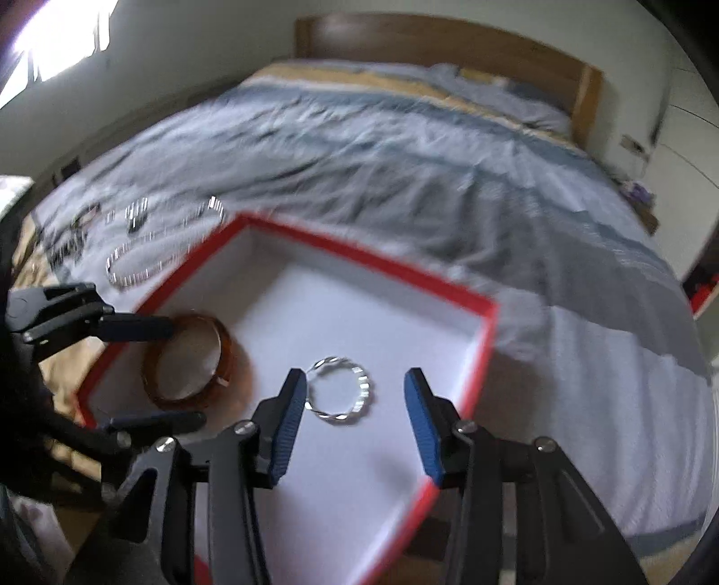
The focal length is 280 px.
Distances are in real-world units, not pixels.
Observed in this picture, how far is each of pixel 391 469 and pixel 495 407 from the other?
73 millimetres

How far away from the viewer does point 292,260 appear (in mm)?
216

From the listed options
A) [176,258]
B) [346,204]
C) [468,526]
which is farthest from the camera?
[346,204]

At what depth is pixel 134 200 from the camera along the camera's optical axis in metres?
0.31

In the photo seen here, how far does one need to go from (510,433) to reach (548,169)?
1.947 ft

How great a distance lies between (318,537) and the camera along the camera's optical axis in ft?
0.34

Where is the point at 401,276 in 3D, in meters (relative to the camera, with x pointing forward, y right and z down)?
(0.172, 0.029, -0.017)

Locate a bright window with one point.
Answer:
(59,40)

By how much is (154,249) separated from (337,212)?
205 millimetres

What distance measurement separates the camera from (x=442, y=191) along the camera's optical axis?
302 millimetres

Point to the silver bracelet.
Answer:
(341, 389)

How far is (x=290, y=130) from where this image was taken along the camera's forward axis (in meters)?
0.47

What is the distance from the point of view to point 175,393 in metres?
0.14

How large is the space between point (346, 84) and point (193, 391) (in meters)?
1.29

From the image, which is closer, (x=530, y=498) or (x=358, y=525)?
(x=530, y=498)

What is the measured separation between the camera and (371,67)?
3.211ft

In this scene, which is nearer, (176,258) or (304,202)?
(176,258)

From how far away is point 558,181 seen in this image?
40.4 cm

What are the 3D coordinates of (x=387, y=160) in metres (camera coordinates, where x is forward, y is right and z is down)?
(0.362, 0.046, -0.206)
